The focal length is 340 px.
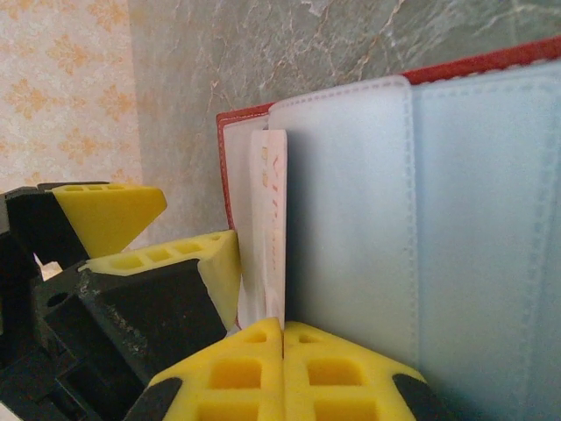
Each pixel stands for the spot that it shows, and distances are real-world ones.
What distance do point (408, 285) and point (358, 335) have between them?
2.0 centimetres

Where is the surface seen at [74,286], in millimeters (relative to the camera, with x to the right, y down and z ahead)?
(-65, 24, 105)

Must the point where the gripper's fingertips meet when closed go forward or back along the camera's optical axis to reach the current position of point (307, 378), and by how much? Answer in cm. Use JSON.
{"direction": "back", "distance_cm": 3.0}

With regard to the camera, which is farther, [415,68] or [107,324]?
[107,324]

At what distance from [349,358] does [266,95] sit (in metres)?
0.095

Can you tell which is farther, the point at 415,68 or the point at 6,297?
the point at 6,297

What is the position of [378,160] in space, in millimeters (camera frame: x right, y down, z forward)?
(18, -9, 65)

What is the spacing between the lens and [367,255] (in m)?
0.072

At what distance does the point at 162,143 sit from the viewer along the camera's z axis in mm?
354

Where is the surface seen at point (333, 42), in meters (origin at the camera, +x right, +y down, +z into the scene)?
(0.013, -0.043, 0.089)

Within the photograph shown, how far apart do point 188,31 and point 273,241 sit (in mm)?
188

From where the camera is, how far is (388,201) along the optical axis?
6.5cm

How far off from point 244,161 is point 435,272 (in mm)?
91

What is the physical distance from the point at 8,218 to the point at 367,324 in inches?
6.50

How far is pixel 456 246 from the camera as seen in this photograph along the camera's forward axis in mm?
57

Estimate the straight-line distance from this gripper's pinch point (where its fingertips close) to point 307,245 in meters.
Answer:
0.026

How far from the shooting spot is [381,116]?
62mm

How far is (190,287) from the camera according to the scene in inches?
4.74

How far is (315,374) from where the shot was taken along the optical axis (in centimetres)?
7.1

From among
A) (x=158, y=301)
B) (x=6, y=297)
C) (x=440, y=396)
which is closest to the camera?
(x=440, y=396)

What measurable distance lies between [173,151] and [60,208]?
0.128m

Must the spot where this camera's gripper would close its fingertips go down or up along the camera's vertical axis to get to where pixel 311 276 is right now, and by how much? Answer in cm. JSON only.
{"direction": "up", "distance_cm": 1.7}

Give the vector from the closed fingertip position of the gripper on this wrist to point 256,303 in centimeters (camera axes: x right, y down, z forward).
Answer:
(-1.2, 0.3, 4.5)

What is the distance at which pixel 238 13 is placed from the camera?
0.143m

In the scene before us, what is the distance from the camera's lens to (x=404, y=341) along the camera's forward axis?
6.8 centimetres

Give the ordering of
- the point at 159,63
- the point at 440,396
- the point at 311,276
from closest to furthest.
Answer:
the point at 440,396 → the point at 311,276 → the point at 159,63

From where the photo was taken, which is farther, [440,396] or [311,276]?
[311,276]
